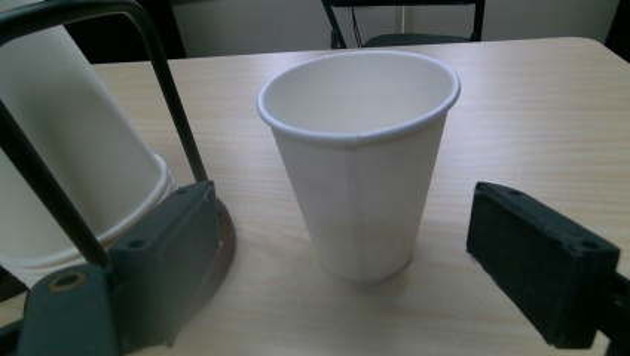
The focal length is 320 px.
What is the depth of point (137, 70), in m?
0.499
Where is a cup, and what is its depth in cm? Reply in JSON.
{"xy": [360, 159], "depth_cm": 10.1}
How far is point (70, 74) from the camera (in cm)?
11.3
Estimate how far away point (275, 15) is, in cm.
145.1
